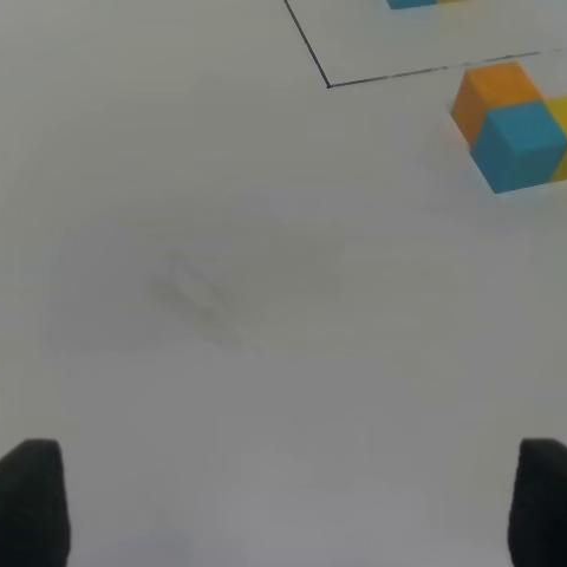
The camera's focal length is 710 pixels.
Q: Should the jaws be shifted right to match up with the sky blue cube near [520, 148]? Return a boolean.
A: True
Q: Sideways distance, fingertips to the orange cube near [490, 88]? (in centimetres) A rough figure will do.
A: 14 centimetres right
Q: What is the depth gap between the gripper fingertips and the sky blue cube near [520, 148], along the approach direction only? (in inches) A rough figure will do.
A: Approx. 13 inches
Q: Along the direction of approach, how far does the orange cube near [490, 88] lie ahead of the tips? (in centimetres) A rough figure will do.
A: Approx. 38 centimetres
